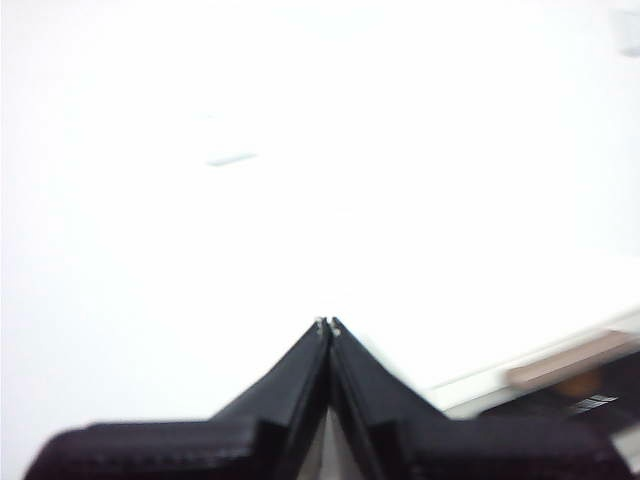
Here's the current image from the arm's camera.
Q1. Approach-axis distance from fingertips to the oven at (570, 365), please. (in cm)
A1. 26.3

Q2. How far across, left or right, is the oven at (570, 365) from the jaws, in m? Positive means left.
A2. -0.232

